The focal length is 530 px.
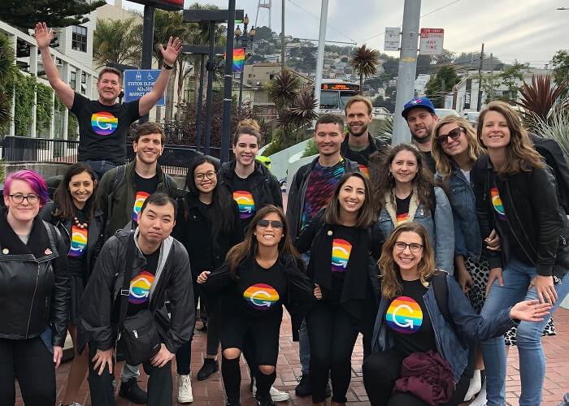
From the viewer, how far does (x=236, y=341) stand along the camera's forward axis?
376 centimetres

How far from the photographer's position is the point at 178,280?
11.2ft

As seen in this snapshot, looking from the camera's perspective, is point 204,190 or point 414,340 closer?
point 414,340

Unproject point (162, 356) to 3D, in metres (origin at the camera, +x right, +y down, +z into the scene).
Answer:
(-0.77, 0.97, 3.33)

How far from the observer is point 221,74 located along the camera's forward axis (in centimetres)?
4338

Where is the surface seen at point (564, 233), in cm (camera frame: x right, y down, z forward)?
(173, 19, 326)

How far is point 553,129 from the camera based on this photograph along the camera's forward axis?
683 centimetres

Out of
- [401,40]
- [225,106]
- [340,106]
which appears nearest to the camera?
[401,40]

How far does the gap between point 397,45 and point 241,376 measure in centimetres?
520

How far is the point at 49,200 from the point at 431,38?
6.23m

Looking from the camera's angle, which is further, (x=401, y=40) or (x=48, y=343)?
(x=401, y=40)

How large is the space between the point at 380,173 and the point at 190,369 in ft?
7.30

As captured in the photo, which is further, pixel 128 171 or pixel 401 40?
pixel 401 40

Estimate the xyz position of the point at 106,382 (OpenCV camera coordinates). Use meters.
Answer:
(-1.10, 1.11, 3.27)

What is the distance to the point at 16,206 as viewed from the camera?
3152 mm

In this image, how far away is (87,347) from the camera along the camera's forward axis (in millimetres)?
3734

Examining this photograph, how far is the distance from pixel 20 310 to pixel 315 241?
6.50ft

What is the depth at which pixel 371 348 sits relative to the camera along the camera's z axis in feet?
12.7

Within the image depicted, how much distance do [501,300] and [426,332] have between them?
570 millimetres

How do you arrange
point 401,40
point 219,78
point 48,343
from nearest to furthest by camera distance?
point 48,343
point 401,40
point 219,78

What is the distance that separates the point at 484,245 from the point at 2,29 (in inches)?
871

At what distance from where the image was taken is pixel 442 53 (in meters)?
8.08

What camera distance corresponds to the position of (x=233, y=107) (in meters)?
27.6
